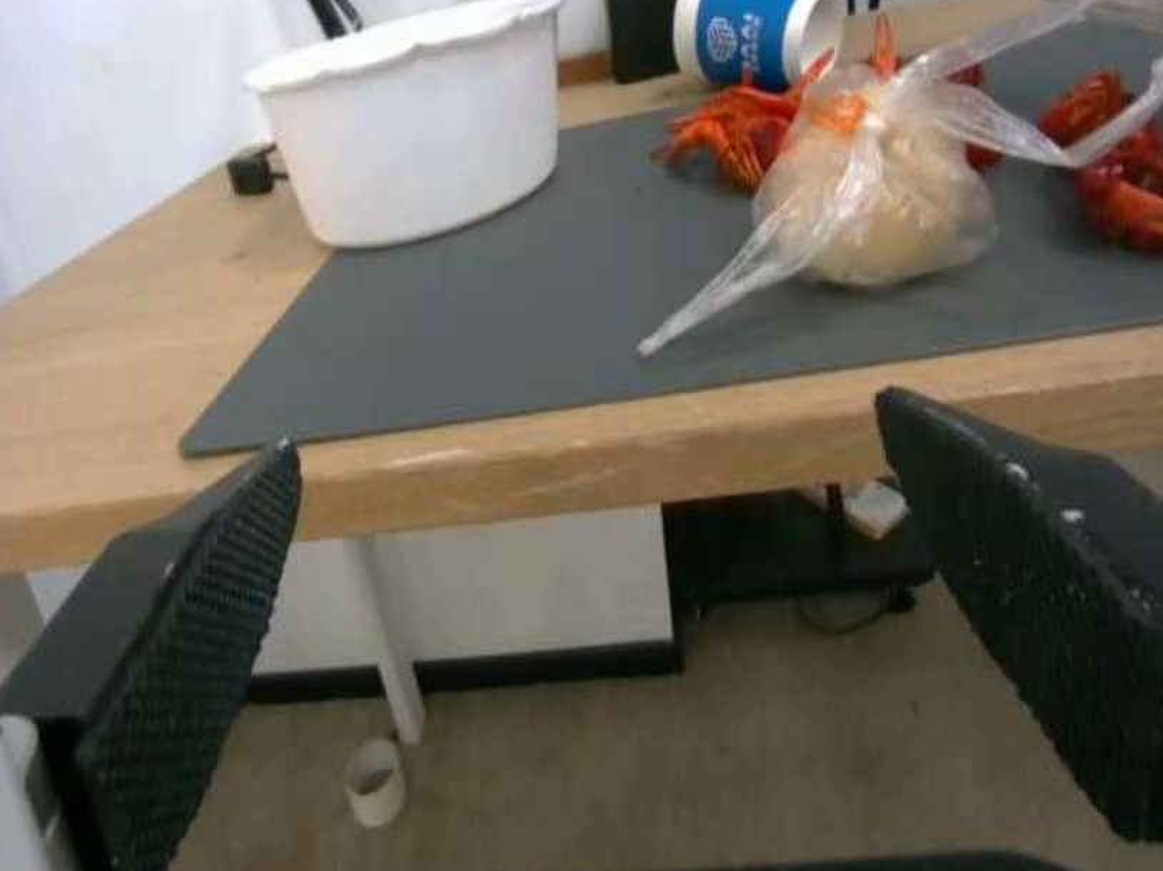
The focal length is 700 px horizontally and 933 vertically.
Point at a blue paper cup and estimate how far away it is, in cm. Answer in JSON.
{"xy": [755, 19], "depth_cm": 53.8}
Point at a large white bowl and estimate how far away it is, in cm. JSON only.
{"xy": [419, 119], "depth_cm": 41.2}
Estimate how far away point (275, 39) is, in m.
0.85
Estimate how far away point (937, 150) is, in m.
0.26
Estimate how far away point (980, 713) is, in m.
1.01
